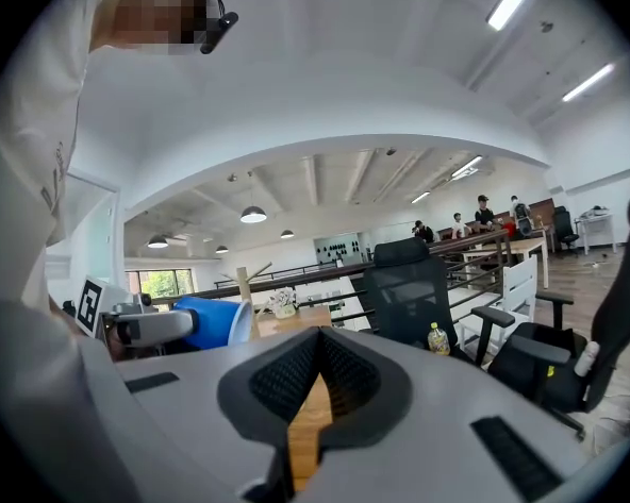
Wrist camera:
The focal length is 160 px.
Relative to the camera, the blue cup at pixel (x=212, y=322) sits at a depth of 0.4 ft.
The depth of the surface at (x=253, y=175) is 12.1 ft.
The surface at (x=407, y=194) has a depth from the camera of 18.0 ft.
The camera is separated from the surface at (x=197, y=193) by 12.0 ft.
